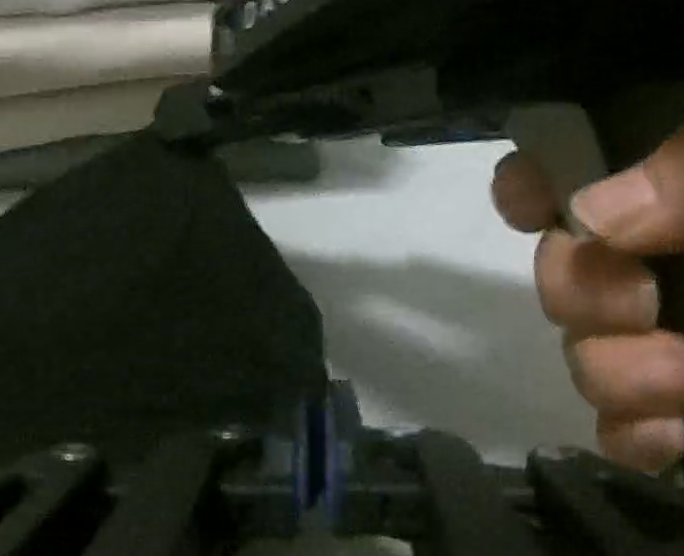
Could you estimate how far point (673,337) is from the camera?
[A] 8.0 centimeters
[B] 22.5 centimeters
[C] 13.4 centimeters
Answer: [C]
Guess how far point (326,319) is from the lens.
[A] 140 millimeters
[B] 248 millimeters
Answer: [B]
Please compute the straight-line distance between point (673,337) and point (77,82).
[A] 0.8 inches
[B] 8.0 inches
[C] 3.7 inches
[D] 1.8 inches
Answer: [B]
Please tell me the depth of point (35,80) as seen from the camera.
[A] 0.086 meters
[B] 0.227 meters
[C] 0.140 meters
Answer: [B]
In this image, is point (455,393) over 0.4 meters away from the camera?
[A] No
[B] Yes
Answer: [A]
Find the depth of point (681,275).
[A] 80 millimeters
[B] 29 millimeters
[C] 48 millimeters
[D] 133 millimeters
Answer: [D]
